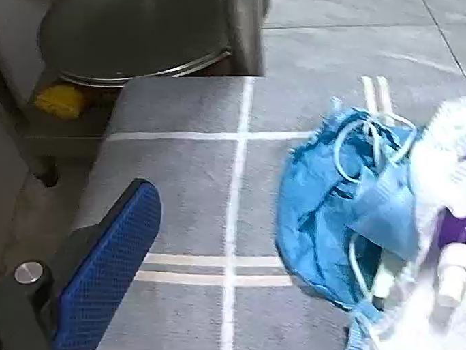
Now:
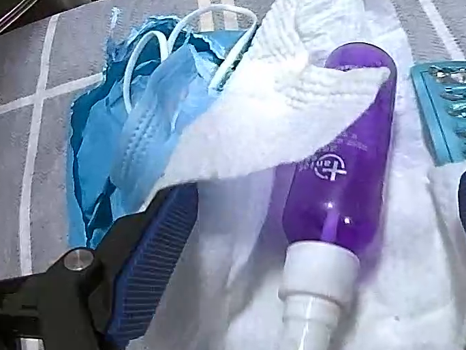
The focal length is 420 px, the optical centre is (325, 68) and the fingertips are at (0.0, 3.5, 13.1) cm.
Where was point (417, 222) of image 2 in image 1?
out of view
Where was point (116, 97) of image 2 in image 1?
[327, 153]
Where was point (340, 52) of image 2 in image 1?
out of view
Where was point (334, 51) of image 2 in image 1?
[465, 155]
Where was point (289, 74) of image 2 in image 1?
[451, 164]
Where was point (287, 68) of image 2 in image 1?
[449, 160]
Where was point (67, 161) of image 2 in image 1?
[278, 186]
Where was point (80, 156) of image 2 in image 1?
[296, 185]
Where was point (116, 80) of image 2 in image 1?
[326, 142]
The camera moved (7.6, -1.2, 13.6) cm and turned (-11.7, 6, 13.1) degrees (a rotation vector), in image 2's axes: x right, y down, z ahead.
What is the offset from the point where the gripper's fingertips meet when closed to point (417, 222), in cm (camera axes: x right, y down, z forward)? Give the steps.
In image 1: out of view, so can't triangulate
Estimated depth ≈ 14.7 cm
Right of the camera ≈ 3.5 cm
Down from the camera ≈ 5.8 cm
From the fingertips = (right, down, depth) − fingertips = (3.5, 5.8, 14.7) − (0.0, 3.5, 13.1) = (3.5, 2.3, 1.6) cm
Between the fingers? no
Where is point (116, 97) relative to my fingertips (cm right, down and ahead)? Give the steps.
In image 1: (327, 153)
Lens distortion: too large to triangulate
Estimated depth ≈ 18.4 cm
Right of the camera ≈ -10.0 cm
Down from the camera ≈ 1.4 cm
From the fingertips = (right, down, depth) − fingertips = (-10.0, 1.4, 18.4) − (0.0, 3.5, 13.1) = (-10.0, -2.1, 5.3) cm
Between the fingers? no
